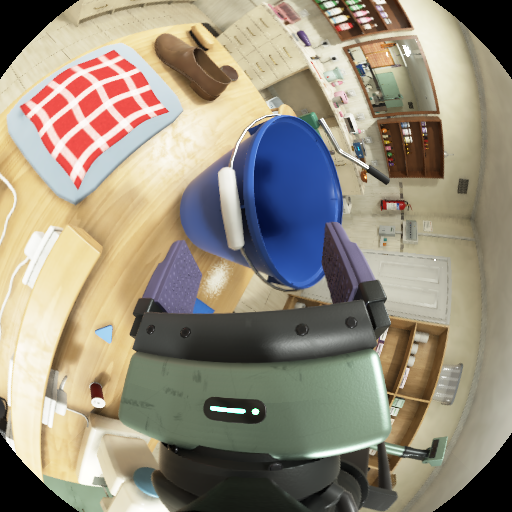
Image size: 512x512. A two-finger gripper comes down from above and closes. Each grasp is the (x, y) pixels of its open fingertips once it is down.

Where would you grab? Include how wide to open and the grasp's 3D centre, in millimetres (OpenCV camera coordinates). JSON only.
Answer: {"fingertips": [[86, 393], [107, 394]], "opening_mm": 52, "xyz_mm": [-343, 297, 219]}

